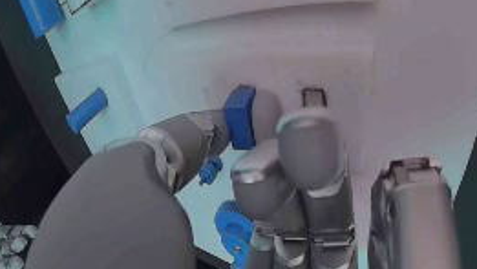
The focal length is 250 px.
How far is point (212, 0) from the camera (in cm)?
10.4
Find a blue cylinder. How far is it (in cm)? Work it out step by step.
Position in the image: (97, 103)
Endpoints: (70, 127), (103, 93)
Apparent size = sqrt((103 - 70)^2 + (127 - 93)^2) = 47 px
Actual size: about 3.6 cm
Depth = focal length * actual size / apparent size = 250 * 3.6 / 47 = 19.1 cm
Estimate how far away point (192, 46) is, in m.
0.133
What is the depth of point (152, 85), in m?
0.176
